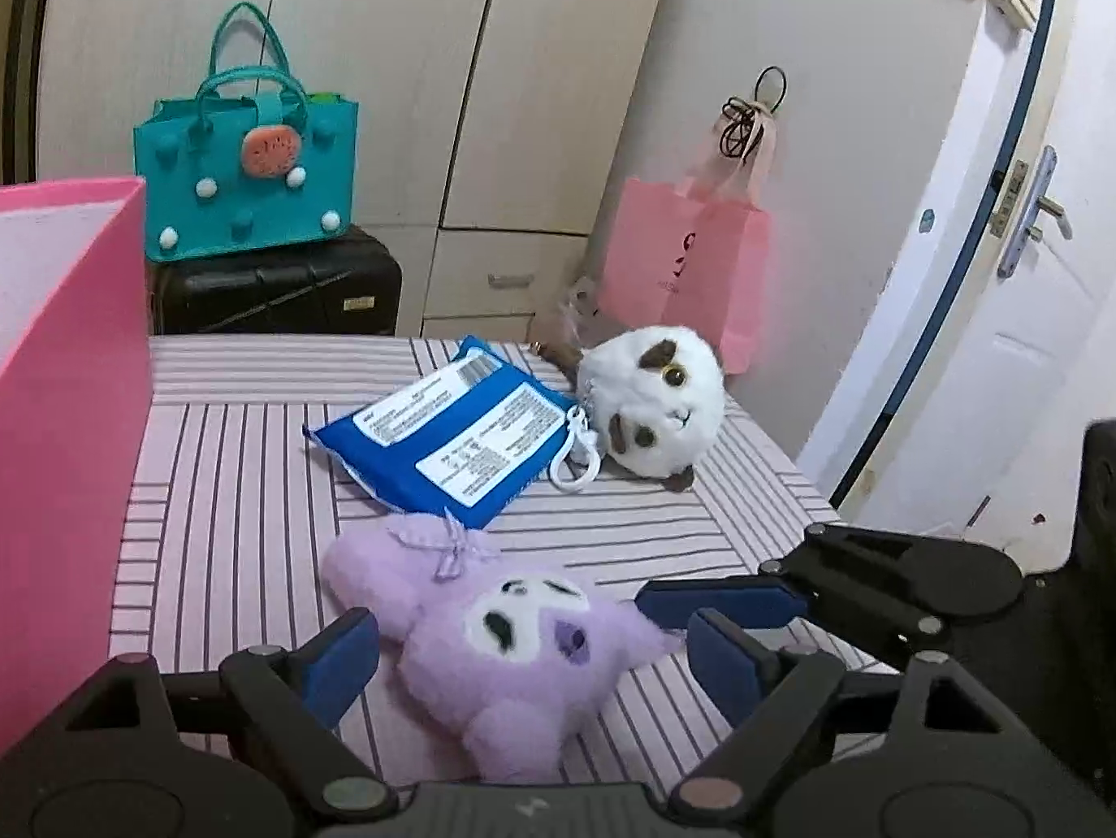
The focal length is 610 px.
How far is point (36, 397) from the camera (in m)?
0.102
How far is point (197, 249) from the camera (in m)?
0.653
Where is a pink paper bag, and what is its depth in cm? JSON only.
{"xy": [686, 272], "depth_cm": 86.8}
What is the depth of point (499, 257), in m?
1.103
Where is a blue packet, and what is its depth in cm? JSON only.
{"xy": [451, 443], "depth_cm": 26.3}
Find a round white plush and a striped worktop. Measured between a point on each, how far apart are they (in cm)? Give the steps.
Round white plush: at (654, 406), depth ≈ 26.3 cm
Striped worktop: at (240, 496), depth ≈ 22.3 cm
Gap in the image plane ≈ 17.5 cm
Depth gap = 26.3 - 22.3 = 4.0 cm
Straight-line distance = √(gap in the image plane² + depth gap²) = √(17.5² + 4.0²) = 18.0 cm
